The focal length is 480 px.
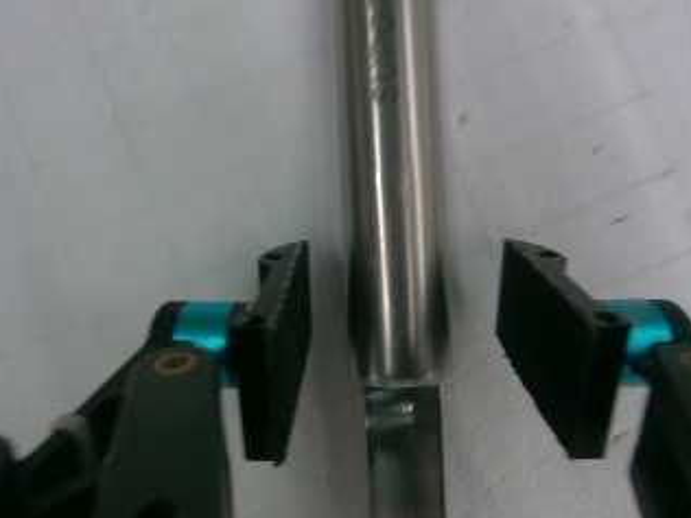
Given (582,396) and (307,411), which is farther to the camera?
(307,411)

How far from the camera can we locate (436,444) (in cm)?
8.7

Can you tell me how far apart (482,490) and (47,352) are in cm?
10.9

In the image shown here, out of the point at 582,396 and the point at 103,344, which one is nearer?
the point at 582,396

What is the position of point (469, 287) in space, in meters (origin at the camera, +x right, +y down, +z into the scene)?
(0.029, 0.007, 0.112)

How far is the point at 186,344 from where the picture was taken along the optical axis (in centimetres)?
7.2

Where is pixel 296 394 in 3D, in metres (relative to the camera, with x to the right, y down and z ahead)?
(-0.009, 0.024, 0.084)

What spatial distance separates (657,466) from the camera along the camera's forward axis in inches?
2.43

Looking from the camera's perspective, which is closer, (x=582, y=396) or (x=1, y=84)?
(x=582, y=396)

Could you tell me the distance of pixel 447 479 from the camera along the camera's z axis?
11.3 centimetres

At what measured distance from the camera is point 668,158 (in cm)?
11.1

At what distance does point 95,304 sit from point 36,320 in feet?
0.049

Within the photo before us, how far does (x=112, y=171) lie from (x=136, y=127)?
12mm

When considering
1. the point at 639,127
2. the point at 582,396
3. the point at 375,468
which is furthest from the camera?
the point at 639,127

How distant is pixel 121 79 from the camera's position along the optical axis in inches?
4.51

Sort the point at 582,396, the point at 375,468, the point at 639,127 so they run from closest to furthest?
the point at 582,396 → the point at 375,468 → the point at 639,127

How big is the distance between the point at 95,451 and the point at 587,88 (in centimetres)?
12.2

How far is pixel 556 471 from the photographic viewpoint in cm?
11.2

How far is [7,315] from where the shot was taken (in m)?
0.115

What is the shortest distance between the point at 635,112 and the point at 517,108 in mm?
28

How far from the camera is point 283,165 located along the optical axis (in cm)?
11.4

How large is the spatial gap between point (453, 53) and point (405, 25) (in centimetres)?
1.5

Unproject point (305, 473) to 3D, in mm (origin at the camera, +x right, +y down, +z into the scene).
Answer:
(-10, 51, 113)
